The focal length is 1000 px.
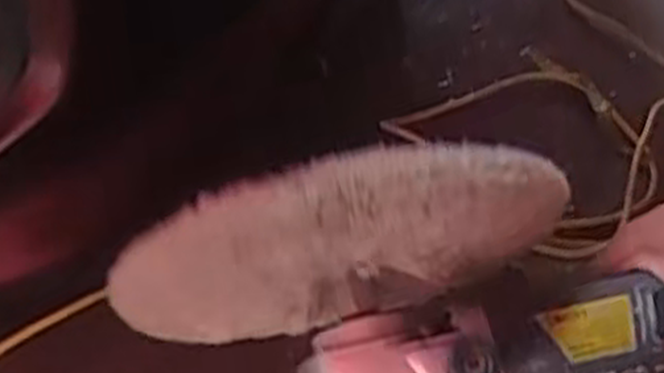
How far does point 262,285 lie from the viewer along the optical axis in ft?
1.673

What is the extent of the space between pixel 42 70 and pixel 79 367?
1.124 ft

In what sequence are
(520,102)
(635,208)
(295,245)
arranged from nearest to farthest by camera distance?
(295,245)
(635,208)
(520,102)

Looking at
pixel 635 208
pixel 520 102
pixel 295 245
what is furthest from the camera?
pixel 520 102

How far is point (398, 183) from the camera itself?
0.448 metres

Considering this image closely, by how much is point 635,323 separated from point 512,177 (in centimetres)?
11.8

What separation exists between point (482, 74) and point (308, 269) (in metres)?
0.575

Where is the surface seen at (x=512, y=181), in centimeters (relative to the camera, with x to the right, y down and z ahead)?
(8.6, -0.3, 47.4)

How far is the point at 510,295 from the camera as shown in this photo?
32.77 inches

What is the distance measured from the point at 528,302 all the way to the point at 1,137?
0.457 metres

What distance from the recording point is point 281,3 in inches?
28.31

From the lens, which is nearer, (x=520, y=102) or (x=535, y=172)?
(x=535, y=172)

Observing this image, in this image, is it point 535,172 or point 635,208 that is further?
point 635,208

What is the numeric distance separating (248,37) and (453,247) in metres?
0.288

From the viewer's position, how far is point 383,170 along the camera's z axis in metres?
0.447

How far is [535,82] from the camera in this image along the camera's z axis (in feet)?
3.348

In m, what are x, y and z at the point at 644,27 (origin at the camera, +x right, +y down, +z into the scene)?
(0.361, -0.184, 1.144)

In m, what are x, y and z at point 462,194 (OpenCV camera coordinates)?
(0.061, 0.004, 0.462)

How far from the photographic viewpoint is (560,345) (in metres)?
0.511

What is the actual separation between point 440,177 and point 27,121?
9.74 inches

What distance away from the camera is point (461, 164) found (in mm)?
458

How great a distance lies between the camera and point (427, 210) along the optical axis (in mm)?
465
